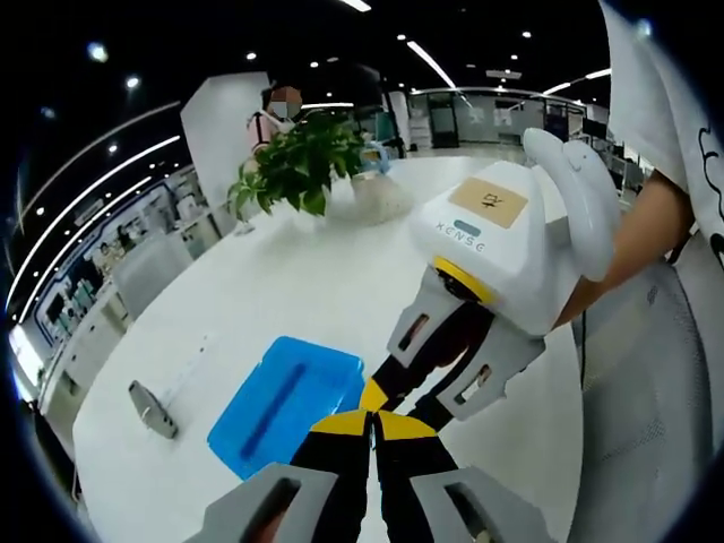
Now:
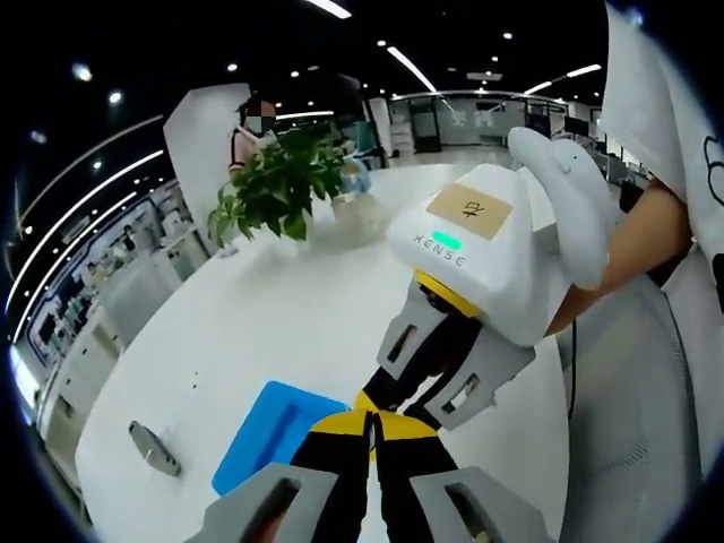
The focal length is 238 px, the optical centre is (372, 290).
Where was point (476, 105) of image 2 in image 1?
[495, 103]
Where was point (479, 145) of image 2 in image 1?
[497, 143]
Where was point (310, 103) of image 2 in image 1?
[329, 94]
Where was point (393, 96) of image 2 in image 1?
[412, 91]
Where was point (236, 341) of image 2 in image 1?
[249, 307]
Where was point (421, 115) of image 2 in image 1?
[440, 111]
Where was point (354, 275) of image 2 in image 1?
[370, 249]
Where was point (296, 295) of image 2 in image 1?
[312, 266]
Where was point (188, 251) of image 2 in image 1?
[202, 235]
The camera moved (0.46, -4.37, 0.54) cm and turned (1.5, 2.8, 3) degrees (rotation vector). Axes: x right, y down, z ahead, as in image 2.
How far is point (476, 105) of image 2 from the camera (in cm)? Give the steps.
Match in image 1: (495, 103)
Lens distortion: too large to triangulate
Depth by eye ≈ 375.4 cm
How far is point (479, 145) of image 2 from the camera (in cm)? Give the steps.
Match in image 1: (497, 143)
Lens distortion: too large to triangulate
Depth by eye ≈ 436.1 cm
